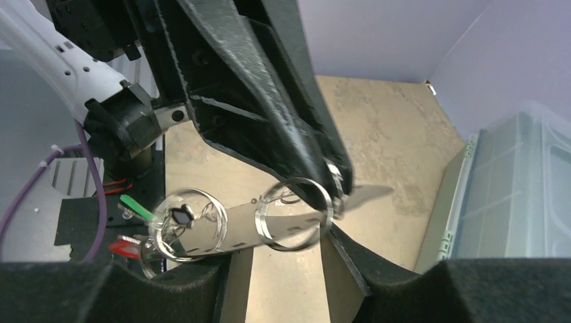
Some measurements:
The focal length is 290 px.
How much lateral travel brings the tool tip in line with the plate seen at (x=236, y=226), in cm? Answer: 1.6 to the left
